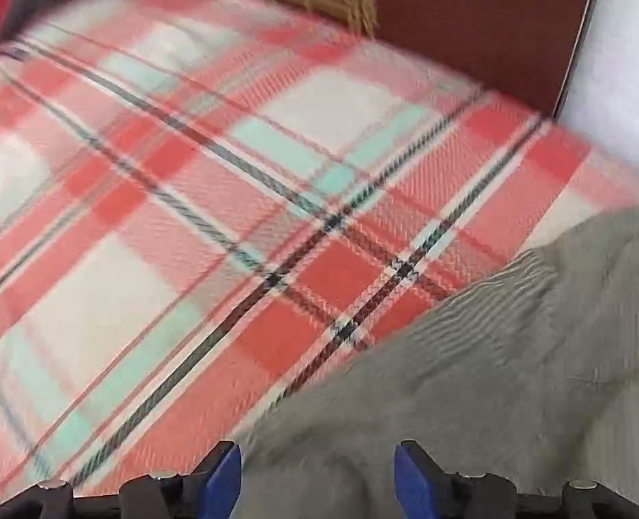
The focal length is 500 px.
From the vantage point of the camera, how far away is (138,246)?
0.26 meters

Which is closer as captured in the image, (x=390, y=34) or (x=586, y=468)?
(x=586, y=468)

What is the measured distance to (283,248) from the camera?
0.844ft

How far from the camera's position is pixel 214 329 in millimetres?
233

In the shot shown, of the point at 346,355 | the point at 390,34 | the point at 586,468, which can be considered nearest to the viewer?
the point at 586,468

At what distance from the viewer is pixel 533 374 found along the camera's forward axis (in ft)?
0.66

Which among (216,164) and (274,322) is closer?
(274,322)

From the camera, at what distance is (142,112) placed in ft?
1.09

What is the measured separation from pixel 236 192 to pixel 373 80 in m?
0.13

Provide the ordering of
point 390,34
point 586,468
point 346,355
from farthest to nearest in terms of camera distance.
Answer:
1. point 390,34
2. point 346,355
3. point 586,468

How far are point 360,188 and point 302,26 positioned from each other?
18.8cm

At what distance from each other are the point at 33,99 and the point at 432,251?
33.8 cm

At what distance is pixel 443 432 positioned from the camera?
19.3 centimetres

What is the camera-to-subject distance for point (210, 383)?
217 millimetres

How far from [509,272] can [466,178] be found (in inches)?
2.76

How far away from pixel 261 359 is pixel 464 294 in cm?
9.7

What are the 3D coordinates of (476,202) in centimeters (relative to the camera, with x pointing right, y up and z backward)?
(8.5, 3.2, -27.1)

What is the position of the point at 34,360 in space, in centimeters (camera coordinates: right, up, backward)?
(-14.5, -4.8, -22.7)

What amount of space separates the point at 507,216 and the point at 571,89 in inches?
4.49

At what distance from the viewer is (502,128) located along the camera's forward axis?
305 millimetres

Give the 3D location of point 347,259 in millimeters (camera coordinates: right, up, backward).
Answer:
(14, 0, -252)

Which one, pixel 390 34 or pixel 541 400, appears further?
pixel 390 34

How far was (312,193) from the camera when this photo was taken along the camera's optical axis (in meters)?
0.28
